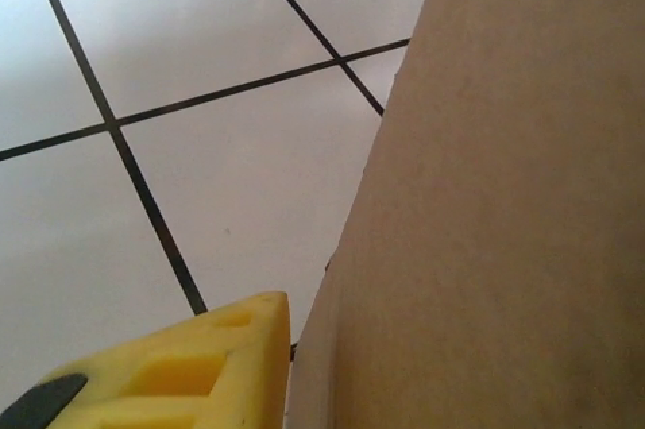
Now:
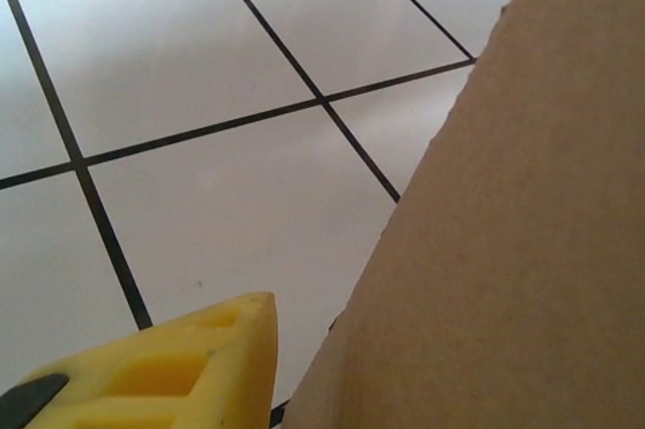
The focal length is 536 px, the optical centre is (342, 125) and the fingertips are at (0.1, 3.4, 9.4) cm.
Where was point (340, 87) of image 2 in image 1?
[357, 47]
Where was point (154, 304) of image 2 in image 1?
[190, 254]
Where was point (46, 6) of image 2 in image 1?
out of view
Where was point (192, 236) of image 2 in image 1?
[222, 189]
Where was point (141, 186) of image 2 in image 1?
[173, 144]
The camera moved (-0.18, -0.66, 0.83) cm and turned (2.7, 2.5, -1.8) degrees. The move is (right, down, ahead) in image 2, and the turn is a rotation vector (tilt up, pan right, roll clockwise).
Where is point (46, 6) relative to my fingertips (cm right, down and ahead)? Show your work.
Match in image 1: out of view, so can't triangulate
Depth ≈ 22.5 cm
Right of the camera ≈ -12.6 cm
Down from the camera ≈ -5.1 cm
Offset = (right, down, depth) − fingertips = (-12.6, -5.1, 22.5) − (0.1, 3.4, 9.4) = (-12.7, -8.5, 13.1) cm
Between the fingers? no
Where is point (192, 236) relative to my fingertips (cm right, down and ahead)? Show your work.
Match in image 1: (222, 189)
Lens distortion: small
Corrected for the turn = (222, 189) rotated by (-2.7, -2.5, 1.8) degrees = (194, 211)
Disparity in y = 211 − 236 = -25 px
Pixels from centre = 211 − 125 = 86 px
Depth = (focal length × move down − pixels from centre × move ahead) ÷ disparity = (536 × (-0.66) − 86 × 0.83) ÷ (-25) = (-353.76 − 71.38) ÷ (-25) = -425.14 ÷ (-25) = 17.0 cm
Right of the camera = (x − centre x) × depth ÷ focal length = (192 − 342) × 17.0 ÷ 536 = -4.8 cm
Down from the camera = (y − centre y) × depth ÷ focal length = (236 − 125) × 17.0 ÷ 536 = 3.5 cm
Offset = (right, down, depth) − fingertips = (-4.8, 3.5, 17.0) − (0.1, 3.4, 9.4) = (-4.9, 0.1, 7.6) cm
Between the fingers? no
